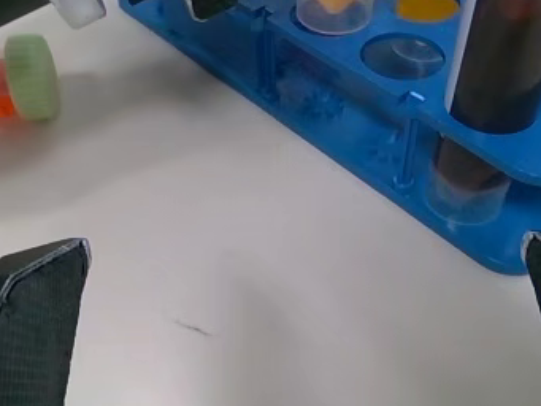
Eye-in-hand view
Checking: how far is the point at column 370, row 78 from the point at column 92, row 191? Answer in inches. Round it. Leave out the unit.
4

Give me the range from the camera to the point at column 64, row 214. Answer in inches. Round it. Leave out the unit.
9

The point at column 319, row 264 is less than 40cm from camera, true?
yep

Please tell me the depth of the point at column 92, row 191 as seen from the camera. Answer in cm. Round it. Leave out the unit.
24

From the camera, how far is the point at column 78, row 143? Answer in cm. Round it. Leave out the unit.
26

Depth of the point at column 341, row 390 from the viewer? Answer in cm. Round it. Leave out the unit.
18

